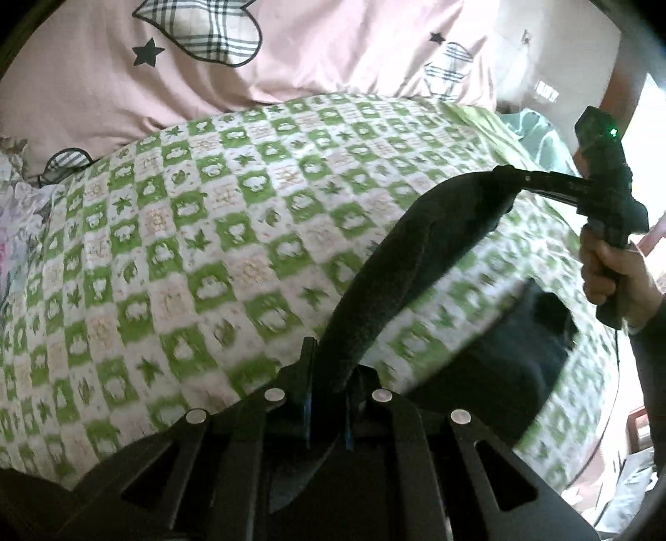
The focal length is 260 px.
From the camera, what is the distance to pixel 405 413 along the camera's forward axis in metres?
0.069

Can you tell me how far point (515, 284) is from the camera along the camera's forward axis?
0.811ft

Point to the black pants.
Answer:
[400,266]

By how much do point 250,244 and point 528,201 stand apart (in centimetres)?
46.5

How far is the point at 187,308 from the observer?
0.195 meters

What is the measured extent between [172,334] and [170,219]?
123 millimetres

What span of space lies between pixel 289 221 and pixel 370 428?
9.00 inches

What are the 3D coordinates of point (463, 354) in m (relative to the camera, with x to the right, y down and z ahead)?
(0.118, 0.065, 0.192)

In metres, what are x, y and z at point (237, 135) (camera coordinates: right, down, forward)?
(-0.123, -0.197, 0.295)

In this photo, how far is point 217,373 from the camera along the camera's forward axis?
6.83 inches

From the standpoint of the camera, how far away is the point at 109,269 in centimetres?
18.7

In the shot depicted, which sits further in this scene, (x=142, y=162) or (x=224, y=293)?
(x=142, y=162)

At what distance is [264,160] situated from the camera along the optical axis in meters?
0.289

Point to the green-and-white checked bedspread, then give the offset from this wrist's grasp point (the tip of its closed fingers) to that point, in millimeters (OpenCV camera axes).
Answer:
[187,233], offset (-139, -81, 96)

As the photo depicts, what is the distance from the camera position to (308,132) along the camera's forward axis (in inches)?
13.07

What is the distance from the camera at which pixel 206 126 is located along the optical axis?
286mm

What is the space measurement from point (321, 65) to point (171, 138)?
10.64 inches

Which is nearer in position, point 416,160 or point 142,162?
point 142,162

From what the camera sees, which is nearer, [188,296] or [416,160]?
[188,296]
